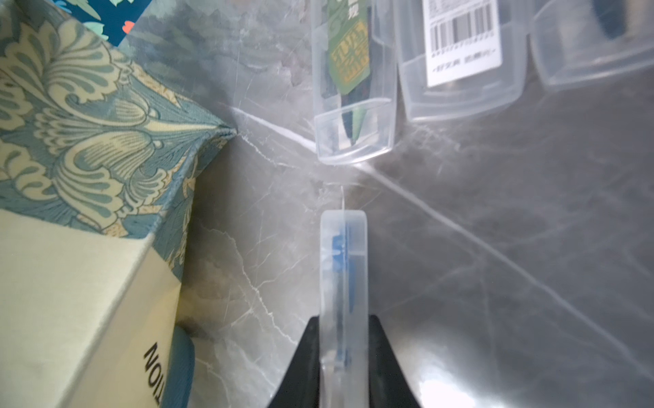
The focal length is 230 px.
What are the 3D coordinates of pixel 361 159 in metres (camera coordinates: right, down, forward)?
(0.014, -0.019, 0.120)

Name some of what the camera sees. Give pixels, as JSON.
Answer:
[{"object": "bag", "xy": [70, 283]}]

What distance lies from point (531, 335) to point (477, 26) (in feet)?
0.352

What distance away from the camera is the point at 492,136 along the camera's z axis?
92 mm

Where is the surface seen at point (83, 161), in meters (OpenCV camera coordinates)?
(-0.143, -0.020, 0.130)

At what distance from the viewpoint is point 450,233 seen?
3.87 inches

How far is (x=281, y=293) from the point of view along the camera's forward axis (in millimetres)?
149

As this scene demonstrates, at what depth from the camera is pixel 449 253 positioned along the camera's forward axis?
3.86 inches

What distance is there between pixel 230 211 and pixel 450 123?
0.160 metres

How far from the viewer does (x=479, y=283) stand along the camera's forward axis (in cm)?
9.2

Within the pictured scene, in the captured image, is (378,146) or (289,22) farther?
(289,22)

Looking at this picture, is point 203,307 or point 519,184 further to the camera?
point 203,307

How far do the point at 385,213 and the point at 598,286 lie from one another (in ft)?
0.247

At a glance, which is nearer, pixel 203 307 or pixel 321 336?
pixel 321 336

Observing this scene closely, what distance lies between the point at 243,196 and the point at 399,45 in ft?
0.442

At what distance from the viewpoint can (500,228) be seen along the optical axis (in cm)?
8.9

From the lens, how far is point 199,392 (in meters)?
0.193

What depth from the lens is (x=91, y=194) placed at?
0.417ft
